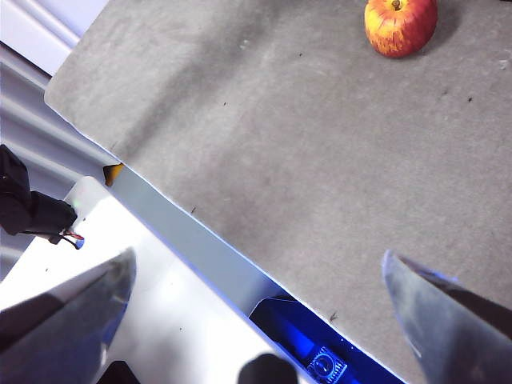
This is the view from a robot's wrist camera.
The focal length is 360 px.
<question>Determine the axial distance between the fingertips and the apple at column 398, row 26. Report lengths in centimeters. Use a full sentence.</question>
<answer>The forward offset of the apple at column 398, row 26 from the gripper's fingertips along the approach axis is 27.5 centimeters.</answer>
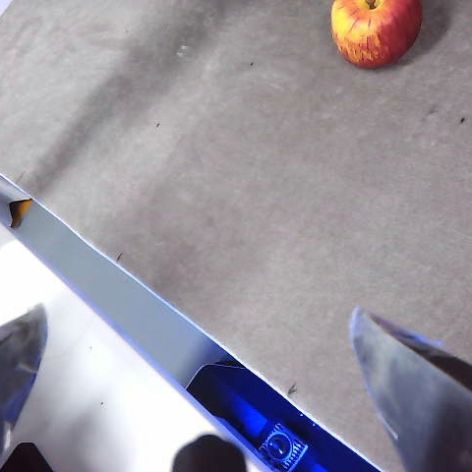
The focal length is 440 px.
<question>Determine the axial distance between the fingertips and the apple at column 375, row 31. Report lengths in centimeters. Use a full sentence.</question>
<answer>The forward offset of the apple at column 375, row 31 from the gripper's fingertips along the approach axis is 27.1 centimeters.</answer>
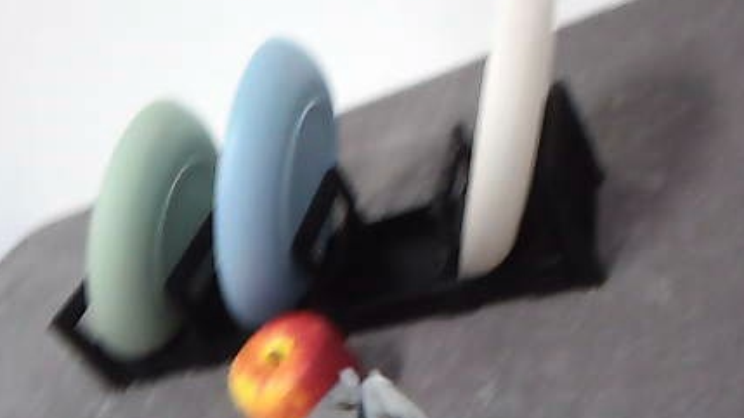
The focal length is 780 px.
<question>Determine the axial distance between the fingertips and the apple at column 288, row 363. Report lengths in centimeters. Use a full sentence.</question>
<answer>The forward offset of the apple at column 288, row 363 from the gripper's fingertips along the approach axis is 26.1 centimeters.</answer>
